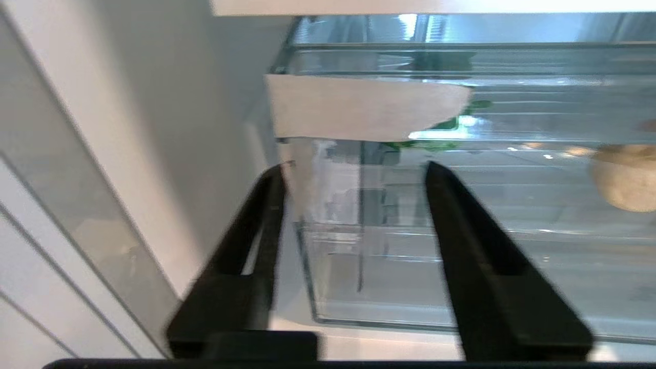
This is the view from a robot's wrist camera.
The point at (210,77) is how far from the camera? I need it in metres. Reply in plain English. The point at (210,77) has a depth from the camera of 0.238 metres.
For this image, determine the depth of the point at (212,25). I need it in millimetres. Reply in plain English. Looking through the camera, the point at (212,25) is about 221 millimetres away.
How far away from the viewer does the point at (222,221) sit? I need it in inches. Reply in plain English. The camera sees the point at (222,221) at a depth of 12.4 inches.
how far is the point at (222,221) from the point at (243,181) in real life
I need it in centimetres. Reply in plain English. The 3D distance between the point at (243,181) and the point at (222,221) comes to 4.7 centimetres.
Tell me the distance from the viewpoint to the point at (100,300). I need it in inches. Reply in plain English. In this image, the depth of the point at (100,300) is roughly 11.9 inches.
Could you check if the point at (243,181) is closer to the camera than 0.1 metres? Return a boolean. False
